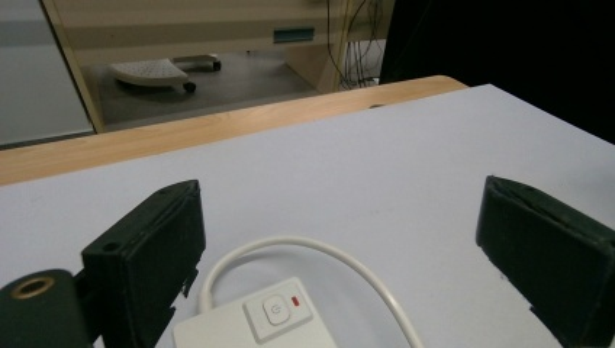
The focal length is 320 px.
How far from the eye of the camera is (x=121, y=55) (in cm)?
119.6

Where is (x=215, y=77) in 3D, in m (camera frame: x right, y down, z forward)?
(-0.557, -0.583, 1.894)

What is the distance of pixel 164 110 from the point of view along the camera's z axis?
155.0cm

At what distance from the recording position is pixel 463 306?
24.3cm

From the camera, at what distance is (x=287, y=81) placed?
1.943 m

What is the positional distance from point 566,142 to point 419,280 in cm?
37.4

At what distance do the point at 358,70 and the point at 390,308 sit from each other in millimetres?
1776

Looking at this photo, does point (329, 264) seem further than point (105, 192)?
No

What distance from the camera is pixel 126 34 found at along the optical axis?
3.810 feet

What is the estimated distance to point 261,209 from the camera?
301mm

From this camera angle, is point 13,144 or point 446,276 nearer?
point 446,276

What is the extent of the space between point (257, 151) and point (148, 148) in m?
0.135

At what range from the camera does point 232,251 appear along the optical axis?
0.245 metres

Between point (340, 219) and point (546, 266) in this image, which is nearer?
point (546, 266)

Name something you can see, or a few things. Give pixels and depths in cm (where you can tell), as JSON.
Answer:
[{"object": "cabinet", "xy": [218, 28], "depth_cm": 130.8}, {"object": "cord", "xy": [327, 248]}]

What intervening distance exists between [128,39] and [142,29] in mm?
67

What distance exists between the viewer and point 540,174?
38.9 centimetres

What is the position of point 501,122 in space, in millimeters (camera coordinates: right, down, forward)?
(301, -81, 488)
